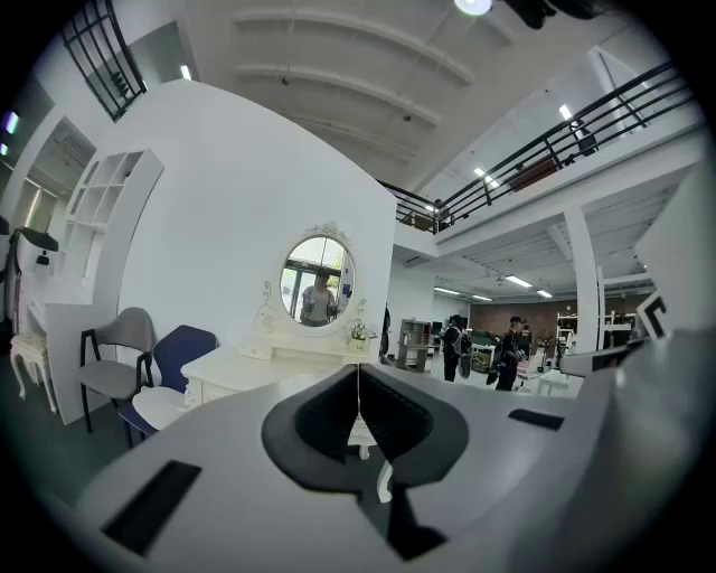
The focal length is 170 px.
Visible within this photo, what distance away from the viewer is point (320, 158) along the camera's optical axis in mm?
1103

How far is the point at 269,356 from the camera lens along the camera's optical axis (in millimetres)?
774

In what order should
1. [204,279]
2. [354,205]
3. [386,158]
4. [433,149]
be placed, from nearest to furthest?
[204,279] → [354,205] → [433,149] → [386,158]

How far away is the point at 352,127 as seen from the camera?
3655 millimetres

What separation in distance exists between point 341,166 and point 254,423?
1.472 metres

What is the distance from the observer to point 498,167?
2.093 meters

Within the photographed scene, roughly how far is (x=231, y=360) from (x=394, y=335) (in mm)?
4008

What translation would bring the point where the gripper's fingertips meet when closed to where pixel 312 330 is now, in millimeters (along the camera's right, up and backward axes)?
(-266, -222, -848)

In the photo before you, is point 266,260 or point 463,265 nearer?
point 266,260

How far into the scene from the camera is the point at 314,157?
108.6cm

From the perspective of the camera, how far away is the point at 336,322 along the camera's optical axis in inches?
39.31

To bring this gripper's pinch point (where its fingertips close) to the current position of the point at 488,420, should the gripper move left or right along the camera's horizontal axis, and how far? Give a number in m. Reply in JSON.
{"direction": "right", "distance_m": 0.040}

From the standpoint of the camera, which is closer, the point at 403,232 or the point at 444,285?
the point at 403,232

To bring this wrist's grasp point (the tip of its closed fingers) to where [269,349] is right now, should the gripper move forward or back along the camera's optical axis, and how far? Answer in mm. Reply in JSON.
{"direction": "forward", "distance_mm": 669}

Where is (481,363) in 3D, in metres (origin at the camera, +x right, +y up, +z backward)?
(4.016, -2.559, -4.444)

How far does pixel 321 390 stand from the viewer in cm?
7.4

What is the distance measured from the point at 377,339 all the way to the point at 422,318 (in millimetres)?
3847

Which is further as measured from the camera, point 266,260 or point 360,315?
point 360,315

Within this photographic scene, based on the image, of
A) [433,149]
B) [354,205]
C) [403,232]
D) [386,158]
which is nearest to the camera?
[354,205]

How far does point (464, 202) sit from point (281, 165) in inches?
142.28

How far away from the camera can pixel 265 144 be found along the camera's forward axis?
0.960 meters

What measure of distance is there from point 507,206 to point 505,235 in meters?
0.422

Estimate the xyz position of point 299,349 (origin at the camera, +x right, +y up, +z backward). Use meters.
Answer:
(-0.298, -0.343, -0.823)

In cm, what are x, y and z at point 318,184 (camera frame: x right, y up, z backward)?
(-26.7, 69.5, -106.7)

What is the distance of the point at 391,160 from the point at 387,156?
175 mm

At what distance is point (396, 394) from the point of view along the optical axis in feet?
0.233

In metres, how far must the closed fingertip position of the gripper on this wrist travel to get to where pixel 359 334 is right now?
0.841
